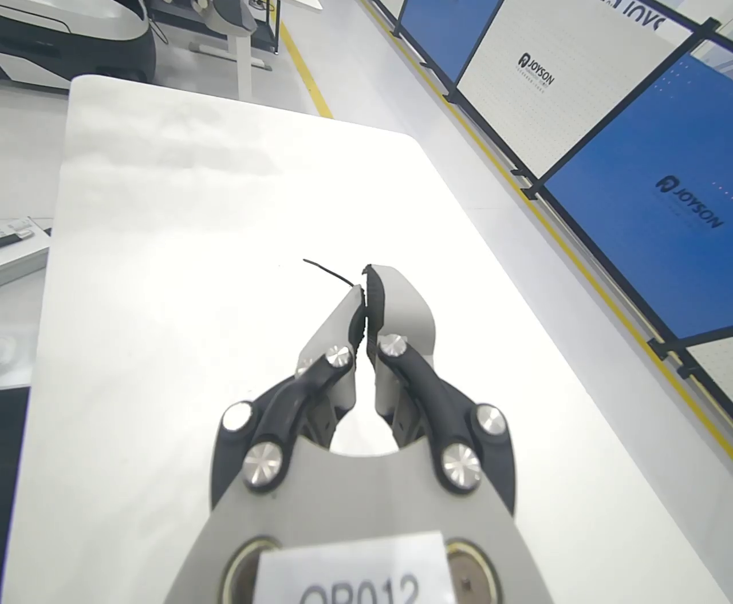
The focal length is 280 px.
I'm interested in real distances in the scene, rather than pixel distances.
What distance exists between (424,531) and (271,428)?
40 mm

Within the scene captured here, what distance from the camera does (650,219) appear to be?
5.197 ft

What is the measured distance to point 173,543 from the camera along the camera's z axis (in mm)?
170

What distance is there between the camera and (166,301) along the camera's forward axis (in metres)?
0.242

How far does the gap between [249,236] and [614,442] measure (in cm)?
55.7

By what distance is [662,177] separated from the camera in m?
1.517

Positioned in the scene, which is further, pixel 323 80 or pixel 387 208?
pixel 323 80

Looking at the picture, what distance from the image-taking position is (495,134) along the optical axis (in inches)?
89.73

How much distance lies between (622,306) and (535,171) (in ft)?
3.855

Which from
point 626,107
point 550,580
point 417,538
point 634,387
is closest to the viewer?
point 417,538

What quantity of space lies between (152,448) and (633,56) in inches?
104.28

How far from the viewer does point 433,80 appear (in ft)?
8.598

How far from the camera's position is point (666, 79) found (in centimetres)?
143.2

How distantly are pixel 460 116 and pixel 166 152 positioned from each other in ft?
9.019

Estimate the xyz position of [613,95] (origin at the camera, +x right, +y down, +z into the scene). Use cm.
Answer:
(153.9, -122.4, 162.4)

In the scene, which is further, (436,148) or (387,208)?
(436,148)

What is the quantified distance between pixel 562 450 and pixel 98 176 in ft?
2.060

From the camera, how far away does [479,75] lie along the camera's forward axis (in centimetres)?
229.2

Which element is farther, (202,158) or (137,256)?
(202,158)

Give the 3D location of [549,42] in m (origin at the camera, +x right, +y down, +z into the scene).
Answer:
(1.282, -1.766, 1.833)

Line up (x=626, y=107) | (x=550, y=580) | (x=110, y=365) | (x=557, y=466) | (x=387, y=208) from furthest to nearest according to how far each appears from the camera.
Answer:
(x=626, y=107), (x=387, y=208), (x=557, y=466), (x=550, y=580), (x=110, y=365)

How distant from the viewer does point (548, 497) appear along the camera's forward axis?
11.21 inches

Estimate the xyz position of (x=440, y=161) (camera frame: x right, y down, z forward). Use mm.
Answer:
(526, -939, 1898)
